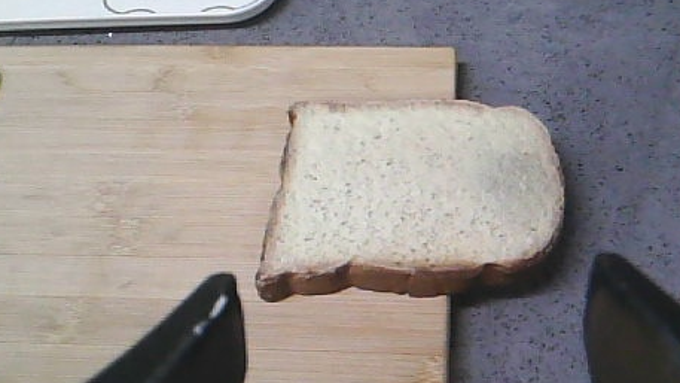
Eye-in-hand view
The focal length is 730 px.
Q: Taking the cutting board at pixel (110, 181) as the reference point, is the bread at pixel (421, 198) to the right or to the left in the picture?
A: right
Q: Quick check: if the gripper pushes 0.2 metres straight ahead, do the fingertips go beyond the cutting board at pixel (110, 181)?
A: no
